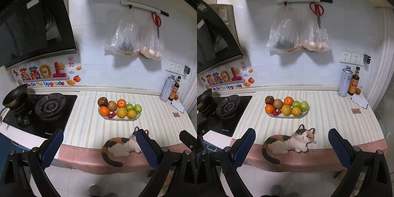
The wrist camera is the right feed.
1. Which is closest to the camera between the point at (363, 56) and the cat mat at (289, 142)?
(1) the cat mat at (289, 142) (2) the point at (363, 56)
(1) the cat mat at (289, 142)
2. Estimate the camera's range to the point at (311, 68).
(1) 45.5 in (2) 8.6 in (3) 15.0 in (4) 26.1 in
(4) 26.1 in
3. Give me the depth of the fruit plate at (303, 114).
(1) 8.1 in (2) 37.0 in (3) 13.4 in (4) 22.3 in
(4) 22.3 in
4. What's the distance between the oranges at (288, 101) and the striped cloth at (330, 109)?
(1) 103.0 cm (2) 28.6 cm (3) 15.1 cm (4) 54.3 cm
(2) 28.6 cm
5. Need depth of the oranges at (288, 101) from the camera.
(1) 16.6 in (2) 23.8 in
(2) 23.8 in
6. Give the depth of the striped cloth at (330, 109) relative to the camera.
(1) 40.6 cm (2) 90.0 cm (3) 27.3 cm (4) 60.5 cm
(4) 60.5 cm
